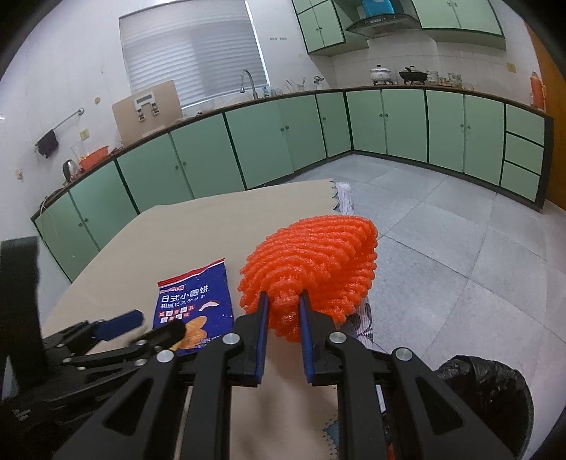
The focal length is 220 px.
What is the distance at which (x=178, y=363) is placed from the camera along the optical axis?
6.3cm

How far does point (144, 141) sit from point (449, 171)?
2.451 metres

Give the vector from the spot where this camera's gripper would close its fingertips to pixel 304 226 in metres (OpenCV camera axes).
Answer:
(0.015, -0.047, 0.032)

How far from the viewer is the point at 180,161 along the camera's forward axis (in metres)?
1.388

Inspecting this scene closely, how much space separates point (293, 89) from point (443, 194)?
1.971 metres

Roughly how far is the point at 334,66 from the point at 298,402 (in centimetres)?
337.8

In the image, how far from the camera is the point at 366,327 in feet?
0.486

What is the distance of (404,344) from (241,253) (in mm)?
620

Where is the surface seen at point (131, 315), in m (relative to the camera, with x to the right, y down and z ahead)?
(-0.152, 0.074, 0.167)

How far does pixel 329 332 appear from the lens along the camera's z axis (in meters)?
0.083

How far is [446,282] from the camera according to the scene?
0.691 meters

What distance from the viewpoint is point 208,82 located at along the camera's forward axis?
5.356ft

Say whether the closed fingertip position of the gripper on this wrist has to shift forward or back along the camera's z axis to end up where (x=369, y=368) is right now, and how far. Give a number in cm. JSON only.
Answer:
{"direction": "back", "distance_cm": 7.1}

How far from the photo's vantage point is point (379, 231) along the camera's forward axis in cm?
105.7

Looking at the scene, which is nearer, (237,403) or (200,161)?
(237,403)

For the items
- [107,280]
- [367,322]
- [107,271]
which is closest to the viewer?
[367,322]

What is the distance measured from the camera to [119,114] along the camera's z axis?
43.30 inches

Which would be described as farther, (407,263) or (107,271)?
(407,263)

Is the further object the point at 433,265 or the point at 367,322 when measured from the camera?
the point at 433,265

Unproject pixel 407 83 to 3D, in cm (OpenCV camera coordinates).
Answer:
(124.6, -158.0, 147.5)

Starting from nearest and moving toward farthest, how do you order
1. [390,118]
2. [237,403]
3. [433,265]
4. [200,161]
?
1. [237,403]
2. [433,265]
3. [200,161]
4. [390,118]

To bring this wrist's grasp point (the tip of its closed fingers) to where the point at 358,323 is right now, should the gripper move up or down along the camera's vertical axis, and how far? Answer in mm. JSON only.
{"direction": "down", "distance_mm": 28}

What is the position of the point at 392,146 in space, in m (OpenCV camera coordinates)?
(1.089, -0.944, 1.826)

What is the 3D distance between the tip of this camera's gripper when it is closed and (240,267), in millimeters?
124

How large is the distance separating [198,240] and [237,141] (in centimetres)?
148.7

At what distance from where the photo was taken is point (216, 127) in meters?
1.425

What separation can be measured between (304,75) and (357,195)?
6.203ft
